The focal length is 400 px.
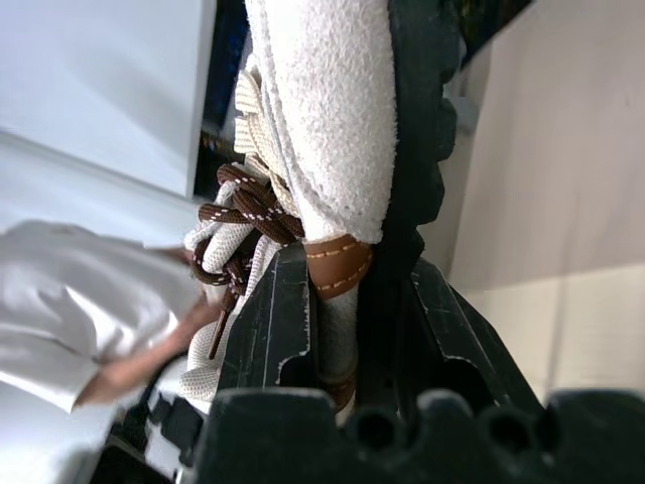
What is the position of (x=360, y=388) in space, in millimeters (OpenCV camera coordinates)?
(9, 31, 81)

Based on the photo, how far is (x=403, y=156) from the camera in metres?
0.064

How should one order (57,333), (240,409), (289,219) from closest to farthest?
(240,409)
(289,219)
(57,333)

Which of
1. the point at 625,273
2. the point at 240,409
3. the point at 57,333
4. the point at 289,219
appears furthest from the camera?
the point at 57,333

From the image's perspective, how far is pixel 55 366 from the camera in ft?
2.619

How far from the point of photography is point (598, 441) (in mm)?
52

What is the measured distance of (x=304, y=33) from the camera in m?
0.059

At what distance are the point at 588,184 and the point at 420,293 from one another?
320 millimetres

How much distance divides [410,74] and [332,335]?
0.149ft

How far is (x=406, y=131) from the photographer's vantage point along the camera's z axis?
0.209ft

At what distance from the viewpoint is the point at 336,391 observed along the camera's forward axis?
75 mm

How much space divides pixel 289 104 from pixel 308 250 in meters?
0.024

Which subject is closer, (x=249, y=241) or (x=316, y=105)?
(x=316, y=105)

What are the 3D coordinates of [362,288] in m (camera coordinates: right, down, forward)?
(0.008, 0.009, 0.072)

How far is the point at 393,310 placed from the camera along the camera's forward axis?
7.4cm

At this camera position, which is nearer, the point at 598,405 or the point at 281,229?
the point at 598,405

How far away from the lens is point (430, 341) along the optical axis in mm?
63

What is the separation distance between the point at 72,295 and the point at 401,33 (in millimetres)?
963

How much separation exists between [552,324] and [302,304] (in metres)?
0.299

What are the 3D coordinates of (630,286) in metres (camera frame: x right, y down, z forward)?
(0.201, 0.031, 0.253)

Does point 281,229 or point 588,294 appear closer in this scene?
point 281,229

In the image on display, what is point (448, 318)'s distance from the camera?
6.6 cm
